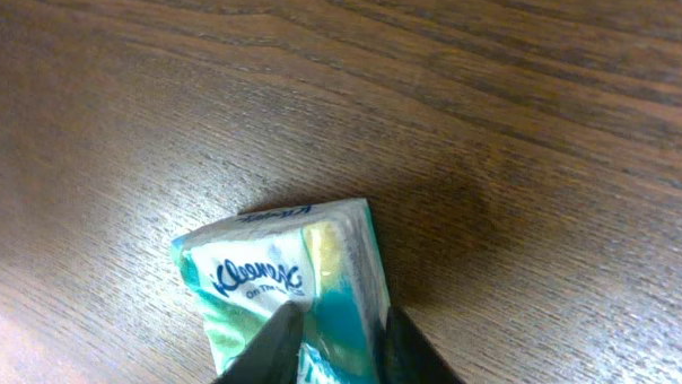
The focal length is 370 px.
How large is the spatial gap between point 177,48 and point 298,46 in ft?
0.145

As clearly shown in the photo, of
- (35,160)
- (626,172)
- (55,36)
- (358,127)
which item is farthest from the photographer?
(35,160)

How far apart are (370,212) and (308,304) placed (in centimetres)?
3.0

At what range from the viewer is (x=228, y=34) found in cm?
10.5

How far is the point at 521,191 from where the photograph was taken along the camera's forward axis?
83 mm

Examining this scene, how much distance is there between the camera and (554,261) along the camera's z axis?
83mm

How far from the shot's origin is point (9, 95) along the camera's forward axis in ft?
0.526

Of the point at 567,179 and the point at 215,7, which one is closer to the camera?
the point at 567,179

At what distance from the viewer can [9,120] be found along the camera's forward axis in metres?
0.165

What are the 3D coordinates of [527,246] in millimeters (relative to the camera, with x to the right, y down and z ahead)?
(43, 13, 85)

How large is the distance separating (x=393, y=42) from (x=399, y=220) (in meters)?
0.044

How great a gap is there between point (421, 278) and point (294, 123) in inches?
2.16

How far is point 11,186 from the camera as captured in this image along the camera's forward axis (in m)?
0.178

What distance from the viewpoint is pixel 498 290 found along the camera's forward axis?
0.090 meters

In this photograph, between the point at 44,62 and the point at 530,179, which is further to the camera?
the point at 44,62

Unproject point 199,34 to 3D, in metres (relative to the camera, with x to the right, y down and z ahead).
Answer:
(-0.043, -0.047, 0.109)

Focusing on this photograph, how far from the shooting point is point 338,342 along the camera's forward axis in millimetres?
83

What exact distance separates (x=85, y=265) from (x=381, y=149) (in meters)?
0.155

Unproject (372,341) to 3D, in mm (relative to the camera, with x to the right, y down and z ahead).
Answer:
(7, 34, 82)

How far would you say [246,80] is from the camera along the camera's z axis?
0.349ft

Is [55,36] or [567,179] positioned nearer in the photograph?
[567,179]

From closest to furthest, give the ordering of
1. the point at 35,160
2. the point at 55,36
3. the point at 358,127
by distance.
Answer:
the point at 358,127, the point at 55,36, the point at 35,160

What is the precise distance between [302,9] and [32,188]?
0.534ft
